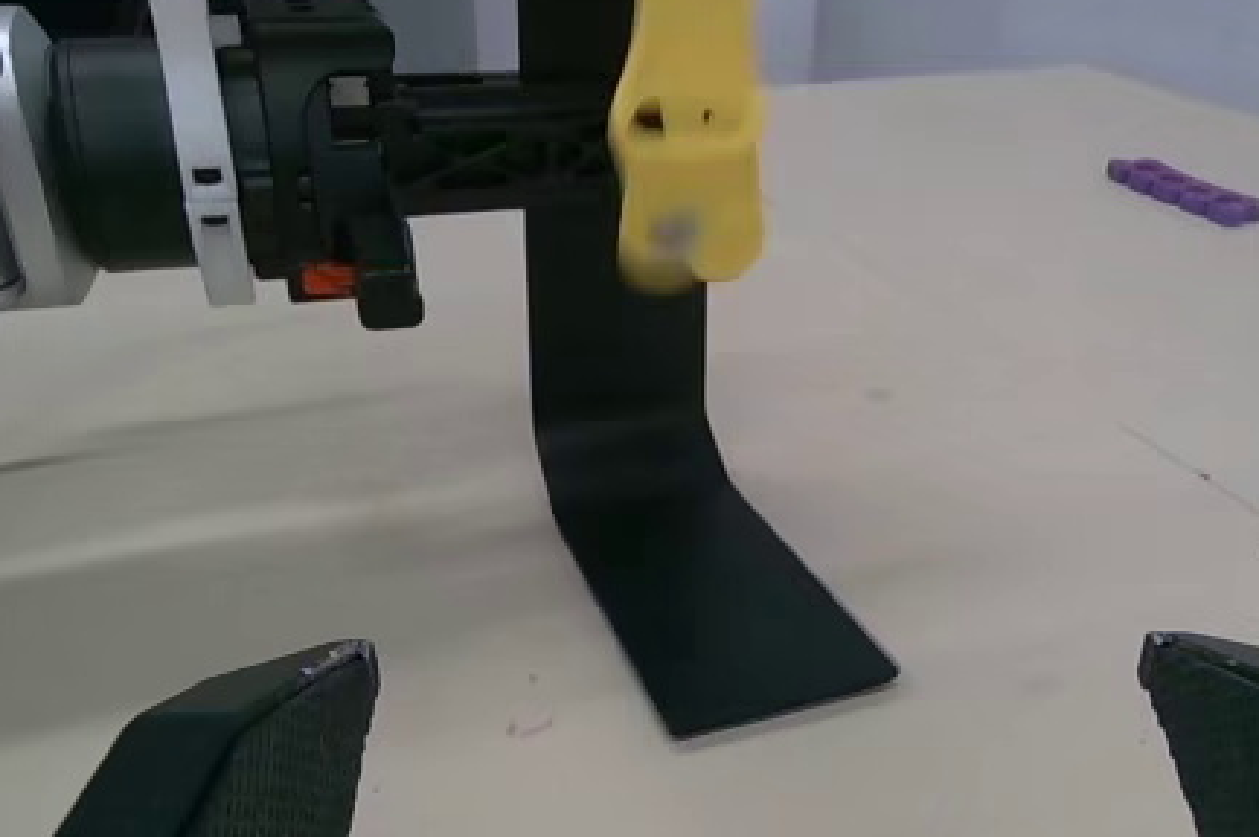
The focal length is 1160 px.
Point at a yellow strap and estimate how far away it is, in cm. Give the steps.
Location: (687, 103)
Edges: (623, 77), (757, 77)
Span in pixels = 757 - 623 = 134 px
Physical span: about 2.4 cm
Distance = focal length * physical span / span in pixels = 1160 * 2.4 / 134 = 20.8 cm
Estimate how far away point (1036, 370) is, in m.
0.395
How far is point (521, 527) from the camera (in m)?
0.304
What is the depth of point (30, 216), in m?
0.222
